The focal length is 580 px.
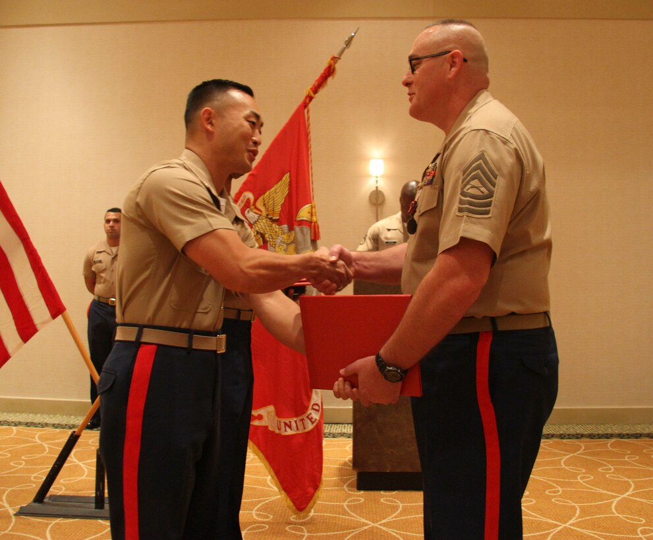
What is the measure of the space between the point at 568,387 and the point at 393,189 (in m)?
2.25

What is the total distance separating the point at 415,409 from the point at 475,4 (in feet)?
15.1

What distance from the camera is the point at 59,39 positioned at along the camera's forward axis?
5270 mm

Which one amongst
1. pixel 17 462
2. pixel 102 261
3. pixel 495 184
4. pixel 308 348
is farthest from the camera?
pixel 102 261

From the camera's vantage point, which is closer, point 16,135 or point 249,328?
point 249,328

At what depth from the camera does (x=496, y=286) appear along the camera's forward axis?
4.21ft

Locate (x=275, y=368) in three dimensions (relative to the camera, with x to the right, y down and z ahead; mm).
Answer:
(-259, 497, 2945)

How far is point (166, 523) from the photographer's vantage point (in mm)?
1452

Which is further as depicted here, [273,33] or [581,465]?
[273,33]

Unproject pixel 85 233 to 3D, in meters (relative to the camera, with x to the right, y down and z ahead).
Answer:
(-2.15, -0.33, 5.23)

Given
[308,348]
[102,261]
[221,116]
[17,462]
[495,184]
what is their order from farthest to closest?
[102,261]
[17,462]
[221,116]
[308,348]
[495,184]

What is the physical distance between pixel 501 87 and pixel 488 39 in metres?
0.43

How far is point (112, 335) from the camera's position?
14.8 ft

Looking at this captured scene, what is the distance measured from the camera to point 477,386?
129 cm

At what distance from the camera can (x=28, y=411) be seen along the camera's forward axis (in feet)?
17.0

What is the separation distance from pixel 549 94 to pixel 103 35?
3.97m

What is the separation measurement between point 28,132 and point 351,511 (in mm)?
4435

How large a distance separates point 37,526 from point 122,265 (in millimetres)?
1850

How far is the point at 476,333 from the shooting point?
1.31 m

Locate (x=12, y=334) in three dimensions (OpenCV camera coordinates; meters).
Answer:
(-1.30, 0.27, 2.42)

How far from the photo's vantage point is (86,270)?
4.74m

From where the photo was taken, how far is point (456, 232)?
3.93 ft
